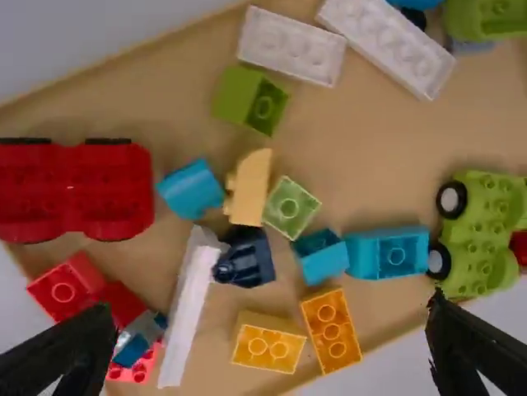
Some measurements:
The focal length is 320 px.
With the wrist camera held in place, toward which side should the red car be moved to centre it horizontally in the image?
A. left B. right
B
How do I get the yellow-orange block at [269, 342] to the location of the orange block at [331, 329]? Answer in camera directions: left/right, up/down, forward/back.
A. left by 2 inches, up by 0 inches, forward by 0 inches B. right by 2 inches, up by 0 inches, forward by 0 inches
B
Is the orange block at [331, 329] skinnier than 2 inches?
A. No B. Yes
B
